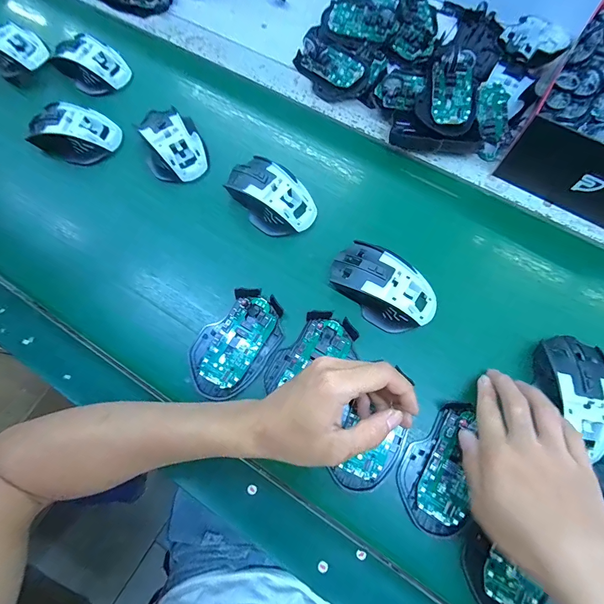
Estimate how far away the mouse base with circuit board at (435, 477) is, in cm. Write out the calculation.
Endpoints: (449, 402), (441, 537)
Real size ≈ 12.3 cm
Size in the image = √((449 − 441)² + (537 − 402)²) = 135 px
Focal length ≈ 340 px
Depth = focal length × real size ÷ size in the image = 340 × 12.3 ÷ 135 = 31.0 cm
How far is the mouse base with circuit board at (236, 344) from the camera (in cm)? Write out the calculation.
Endpoints: (275, 297), (198, 393)
Real size ≈ 12.6 cm
Size in the image = √((275 − 198)² + (393 − 297)²) = 123 px
Depth = focal length × real size ÷ size in the image = 340 × 12.6 ÷ 123 = 34.8 cm
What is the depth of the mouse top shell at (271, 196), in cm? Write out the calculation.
Endpoints: (247, 161), (302, 232)
Real size ≈ 10.5 cm
Size in the image = √((302 − 247)² + (232 − 161)²) = 90 px
Depth = focal length × real size ÷ size in the image = 340 × 10.5 ÷ 90 = 39.7 cm
